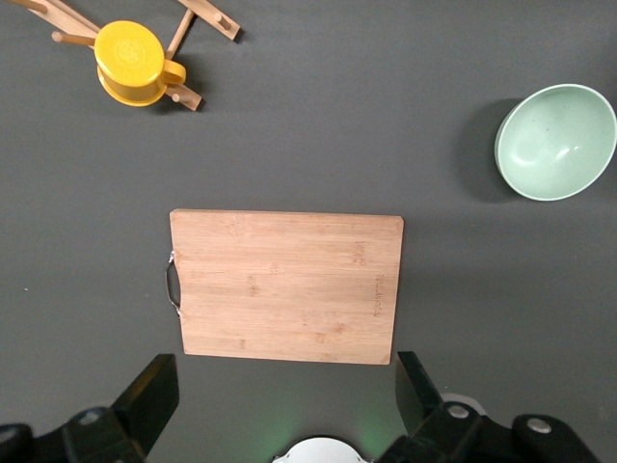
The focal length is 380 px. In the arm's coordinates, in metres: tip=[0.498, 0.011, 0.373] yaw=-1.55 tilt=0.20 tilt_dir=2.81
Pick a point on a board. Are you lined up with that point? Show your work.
Board: at (280, 285)
Going straight down, the gripper lands at: (322, 206)
Gap right in the picture ≈ -0.063 m
Gap up in the picture ≈ -0.116 m
Picture right, in the arm's axes = (cos(yaw), sin(yaw)) = (cos(-1.55), sin(-1.55)) = (0.021, -1.000)
Picture up, in the arm's axes = (-sin(yaw), cos(yaw)) = (1.000, 0.021)
Move = gap right × picture right + gap up × picture up = -0.063 × (0.021, -1.000) + (-0.116) × (1.000, 0.021) = (-0.117, 0.061) m
Goal = tip + move = (0.498, 0.011) + (-0.117, 0.061) = (0.381, 0.072) m
Length of the move = √((-0.117)² + 0.061²) = 0.132 m
Lined up (within 0.02 m)? 0.132 ≥ 0.02, so no
